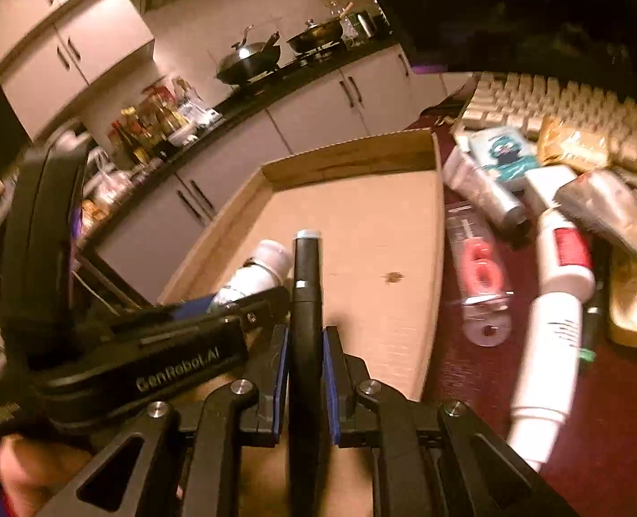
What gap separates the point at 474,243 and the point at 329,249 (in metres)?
0.110

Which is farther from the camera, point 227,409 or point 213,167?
point 213,167

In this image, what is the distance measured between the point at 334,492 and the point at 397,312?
10.7 centimetres

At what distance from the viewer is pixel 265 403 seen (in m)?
0.074

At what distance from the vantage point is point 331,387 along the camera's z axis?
81 millimetres

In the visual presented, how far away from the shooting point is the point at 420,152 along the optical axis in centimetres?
23.3

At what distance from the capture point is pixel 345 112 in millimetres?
1043

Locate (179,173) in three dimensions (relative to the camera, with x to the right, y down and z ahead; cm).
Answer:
(-44.2, -27.5, 78.0)

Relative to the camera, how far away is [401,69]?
3.639 ft

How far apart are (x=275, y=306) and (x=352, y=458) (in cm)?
9.1

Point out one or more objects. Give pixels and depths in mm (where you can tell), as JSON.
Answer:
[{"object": "keyboard", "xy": [578, 100]}, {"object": "pen", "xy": [306, 316], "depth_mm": 117}, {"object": "worktop", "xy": [488, 406], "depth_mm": 102}]

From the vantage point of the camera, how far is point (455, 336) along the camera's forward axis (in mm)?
136

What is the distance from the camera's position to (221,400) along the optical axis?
0.070m

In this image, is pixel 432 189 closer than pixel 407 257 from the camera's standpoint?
No

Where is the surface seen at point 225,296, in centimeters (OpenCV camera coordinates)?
(-5.4, 2.2, 15.5)

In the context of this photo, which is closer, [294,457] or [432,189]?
[294,457]

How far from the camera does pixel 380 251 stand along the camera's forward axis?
19.6cm

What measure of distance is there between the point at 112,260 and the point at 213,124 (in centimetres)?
58.6
